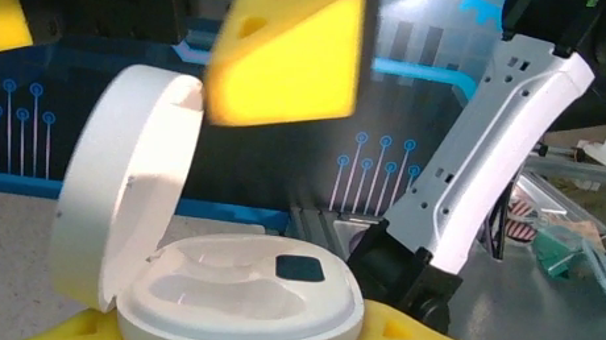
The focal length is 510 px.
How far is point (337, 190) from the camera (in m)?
0.77
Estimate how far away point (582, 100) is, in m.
0.86
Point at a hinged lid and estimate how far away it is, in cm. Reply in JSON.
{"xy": [135, 148], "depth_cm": 6.7}
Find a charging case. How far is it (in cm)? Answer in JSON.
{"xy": [240, 326], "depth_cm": 6.6}
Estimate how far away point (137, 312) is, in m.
0.07
